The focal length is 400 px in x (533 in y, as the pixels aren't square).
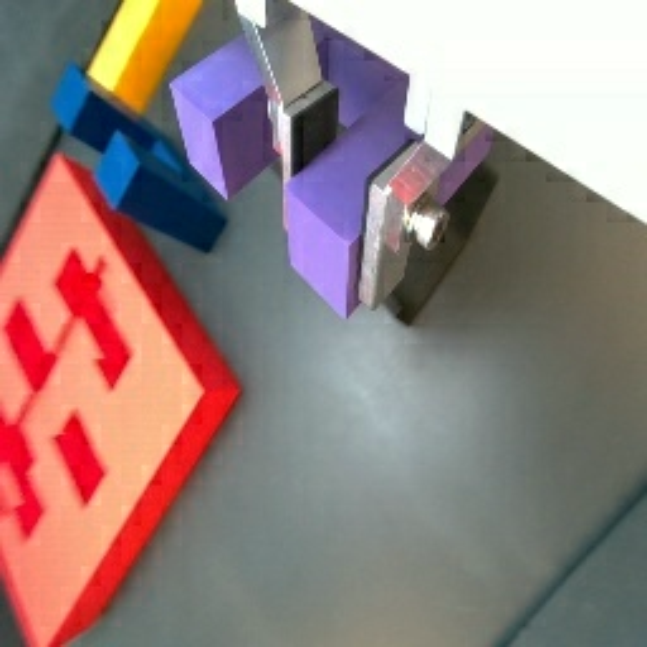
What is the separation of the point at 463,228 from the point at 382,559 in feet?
0.590

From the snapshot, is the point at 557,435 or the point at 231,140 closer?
the point at 231,140

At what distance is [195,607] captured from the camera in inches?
13.04

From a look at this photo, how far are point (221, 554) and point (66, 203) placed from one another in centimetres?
26.5

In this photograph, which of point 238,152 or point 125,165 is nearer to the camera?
point 238,152

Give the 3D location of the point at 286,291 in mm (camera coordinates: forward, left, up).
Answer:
(320, 23, 21)

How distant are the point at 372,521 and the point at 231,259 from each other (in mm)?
196

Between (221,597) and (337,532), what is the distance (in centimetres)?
11.3

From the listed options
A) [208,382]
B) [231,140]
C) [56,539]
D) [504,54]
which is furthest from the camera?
[56,539]

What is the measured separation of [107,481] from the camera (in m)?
0.308

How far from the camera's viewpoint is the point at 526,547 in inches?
9.62

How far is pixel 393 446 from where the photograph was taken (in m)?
0.280

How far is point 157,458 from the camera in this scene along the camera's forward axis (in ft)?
0.952

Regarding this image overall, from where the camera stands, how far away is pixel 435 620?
0.856 ft

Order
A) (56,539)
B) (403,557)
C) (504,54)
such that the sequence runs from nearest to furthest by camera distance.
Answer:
(504,54), (403,557), (56,539)

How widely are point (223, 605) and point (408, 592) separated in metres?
0.152

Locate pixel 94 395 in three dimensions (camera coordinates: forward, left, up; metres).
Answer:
(0.319, 0.180, -0.042)

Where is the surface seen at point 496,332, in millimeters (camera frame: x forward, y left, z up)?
(260, -119, -3)

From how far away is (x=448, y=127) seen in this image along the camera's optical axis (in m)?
0.101

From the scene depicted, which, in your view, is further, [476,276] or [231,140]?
[476,276]

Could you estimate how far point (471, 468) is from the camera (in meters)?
0.260

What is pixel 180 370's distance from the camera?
0.287 m

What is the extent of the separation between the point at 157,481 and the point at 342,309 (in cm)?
22.6
